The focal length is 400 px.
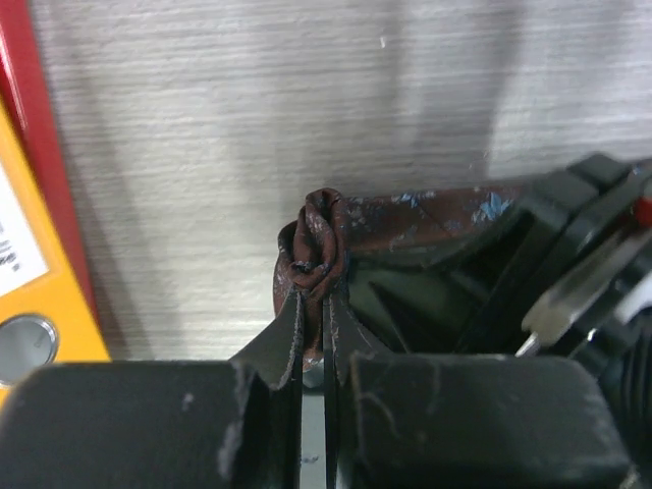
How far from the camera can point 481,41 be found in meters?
0.168

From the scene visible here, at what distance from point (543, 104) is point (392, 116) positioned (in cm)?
6.7

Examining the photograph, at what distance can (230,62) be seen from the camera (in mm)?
176

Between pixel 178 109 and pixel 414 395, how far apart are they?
0.188m

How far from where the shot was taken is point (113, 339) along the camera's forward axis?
24.6cm

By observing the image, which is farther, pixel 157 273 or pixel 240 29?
pixel 157 273

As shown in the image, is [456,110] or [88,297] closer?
[456,110]

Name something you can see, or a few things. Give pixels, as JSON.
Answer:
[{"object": "dark brown tie", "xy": [429, 216]}]

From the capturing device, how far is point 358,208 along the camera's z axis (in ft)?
0.632

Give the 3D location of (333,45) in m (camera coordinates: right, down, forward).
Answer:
(0.003, -0.087, 0.172)

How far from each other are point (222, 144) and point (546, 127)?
5.95 inches

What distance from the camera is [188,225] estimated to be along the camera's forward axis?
0.693 feet

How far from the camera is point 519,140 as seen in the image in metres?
0.185

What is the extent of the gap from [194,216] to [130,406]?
0.614 feet

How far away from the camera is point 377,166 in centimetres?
19.3

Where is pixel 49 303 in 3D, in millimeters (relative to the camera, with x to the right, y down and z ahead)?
(-122, 25, 174)

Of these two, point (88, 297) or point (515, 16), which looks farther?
point (88, 297)

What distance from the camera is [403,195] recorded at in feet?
0.623
